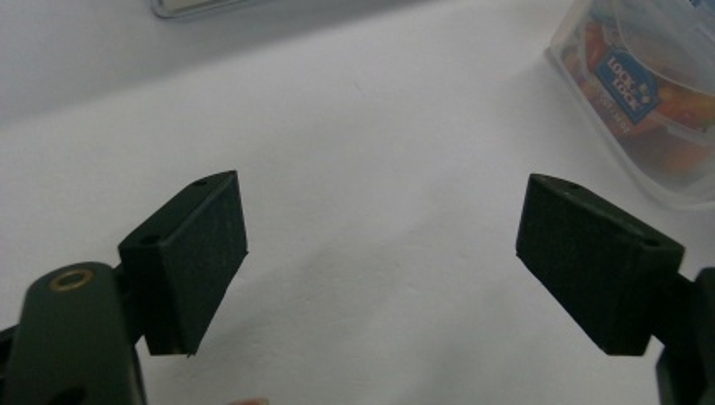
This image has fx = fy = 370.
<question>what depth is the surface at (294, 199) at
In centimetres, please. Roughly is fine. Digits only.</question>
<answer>15</answer>
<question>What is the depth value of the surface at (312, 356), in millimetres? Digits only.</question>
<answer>118</answer>
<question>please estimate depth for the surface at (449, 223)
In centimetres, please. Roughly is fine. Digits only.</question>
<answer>15</answer>
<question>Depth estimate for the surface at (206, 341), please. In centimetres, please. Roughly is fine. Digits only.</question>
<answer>12</answer>
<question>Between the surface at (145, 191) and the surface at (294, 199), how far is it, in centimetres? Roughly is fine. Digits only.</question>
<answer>6</answer>
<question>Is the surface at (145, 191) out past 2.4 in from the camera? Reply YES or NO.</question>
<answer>YES</answer>
